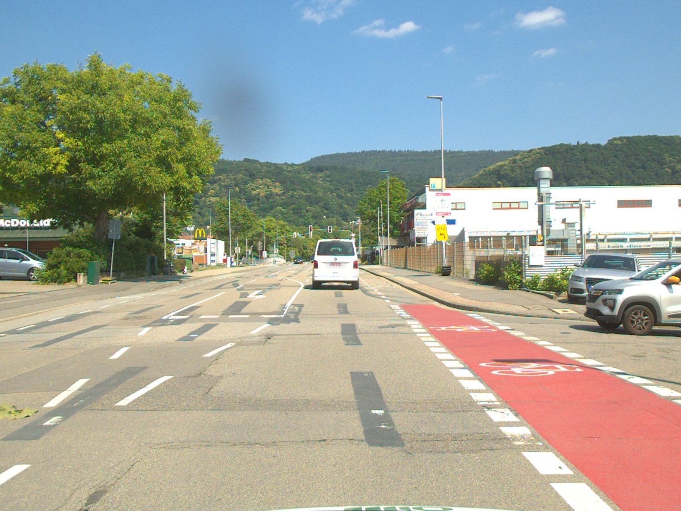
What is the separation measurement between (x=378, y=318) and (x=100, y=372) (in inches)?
310

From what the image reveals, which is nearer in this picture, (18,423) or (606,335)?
(18,423)

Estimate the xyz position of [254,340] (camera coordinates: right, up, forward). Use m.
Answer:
(-1.50, -1.42, 12.11)

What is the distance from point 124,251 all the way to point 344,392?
112 ft

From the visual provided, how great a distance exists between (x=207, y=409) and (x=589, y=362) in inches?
209

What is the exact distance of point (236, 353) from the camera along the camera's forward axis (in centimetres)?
1036

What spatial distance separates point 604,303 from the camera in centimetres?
1320

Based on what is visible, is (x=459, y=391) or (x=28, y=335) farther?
(x=28, y=335)

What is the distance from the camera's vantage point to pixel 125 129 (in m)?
34.8

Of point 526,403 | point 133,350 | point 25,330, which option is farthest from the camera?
point 25,330

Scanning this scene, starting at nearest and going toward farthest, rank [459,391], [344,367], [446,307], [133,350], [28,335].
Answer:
[459,391], [344,367], [133,350], [28,335], [446,307]

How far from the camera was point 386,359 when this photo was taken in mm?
9515

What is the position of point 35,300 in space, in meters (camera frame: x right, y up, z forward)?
(-10.96, -1.54, 25.03)

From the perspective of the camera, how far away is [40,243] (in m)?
64.2

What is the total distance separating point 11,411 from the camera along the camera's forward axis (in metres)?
6.73

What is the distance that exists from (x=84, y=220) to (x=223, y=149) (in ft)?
32.3

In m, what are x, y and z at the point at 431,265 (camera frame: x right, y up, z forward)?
(5.71, -0.64, 43.06)

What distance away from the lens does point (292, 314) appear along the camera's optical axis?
17.4 m

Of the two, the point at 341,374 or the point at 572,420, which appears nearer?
the point at 572,420

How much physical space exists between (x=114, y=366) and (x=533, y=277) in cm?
1615

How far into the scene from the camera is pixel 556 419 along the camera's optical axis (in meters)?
6.15

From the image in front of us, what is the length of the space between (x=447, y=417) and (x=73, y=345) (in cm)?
817

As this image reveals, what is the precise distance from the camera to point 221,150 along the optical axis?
4288 centimetres
